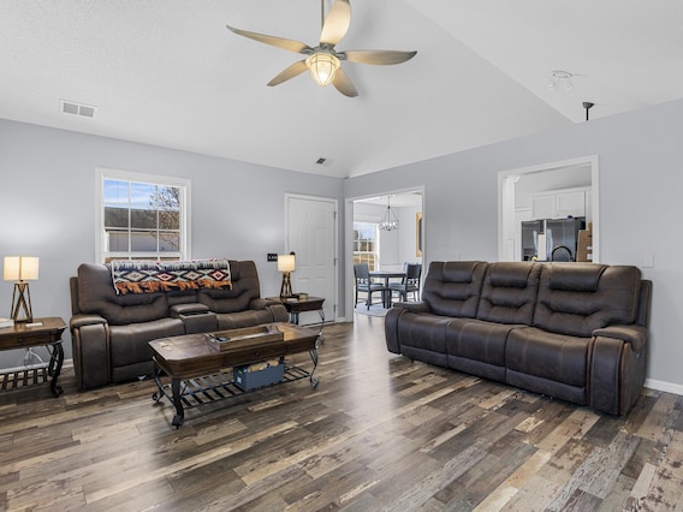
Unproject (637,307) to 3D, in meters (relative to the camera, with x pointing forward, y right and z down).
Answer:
(3.07, 2.46, 0.42)

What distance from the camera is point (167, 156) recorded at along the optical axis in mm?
4868

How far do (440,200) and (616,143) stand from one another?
2054 mm

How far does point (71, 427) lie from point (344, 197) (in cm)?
484

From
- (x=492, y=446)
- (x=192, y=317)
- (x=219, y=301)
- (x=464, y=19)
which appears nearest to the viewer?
(x=492, y=446)

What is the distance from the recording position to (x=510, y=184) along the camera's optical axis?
454 centimetres

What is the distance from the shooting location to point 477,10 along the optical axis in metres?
2.84

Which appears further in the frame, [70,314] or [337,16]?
[70,314]

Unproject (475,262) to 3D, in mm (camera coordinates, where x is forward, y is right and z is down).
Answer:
(4271, 1519, 75)

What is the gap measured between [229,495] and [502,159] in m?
4.16

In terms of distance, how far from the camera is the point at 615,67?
299cm

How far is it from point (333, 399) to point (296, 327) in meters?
0.85

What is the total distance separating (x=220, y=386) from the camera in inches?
132

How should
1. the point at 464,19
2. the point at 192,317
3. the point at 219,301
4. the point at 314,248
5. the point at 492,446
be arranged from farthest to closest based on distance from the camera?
the point at 314,248
the point at 219,301
the point at 192,317
the point at 464,19
the point at 492,446

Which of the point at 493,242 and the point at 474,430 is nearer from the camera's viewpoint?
the point at 474,430

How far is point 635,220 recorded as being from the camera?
3.30m

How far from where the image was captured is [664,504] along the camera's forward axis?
5.64 feet

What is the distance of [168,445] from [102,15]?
307 cm

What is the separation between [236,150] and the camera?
5.19 meters

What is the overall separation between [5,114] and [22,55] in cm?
99

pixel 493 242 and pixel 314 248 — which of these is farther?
pixel 314 248

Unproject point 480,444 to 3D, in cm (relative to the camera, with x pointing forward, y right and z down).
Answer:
(231, 85, 115)

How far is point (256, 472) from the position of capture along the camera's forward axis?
2.08 meters
